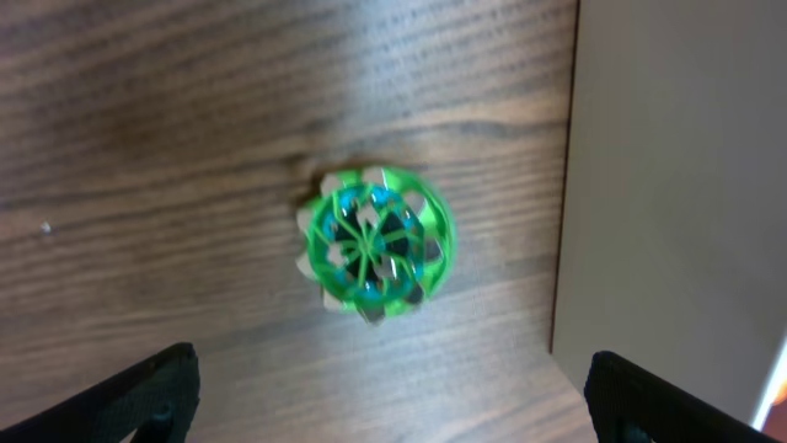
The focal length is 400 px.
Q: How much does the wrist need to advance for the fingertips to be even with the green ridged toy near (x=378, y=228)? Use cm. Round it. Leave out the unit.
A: 4
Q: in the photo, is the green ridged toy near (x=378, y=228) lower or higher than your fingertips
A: higher
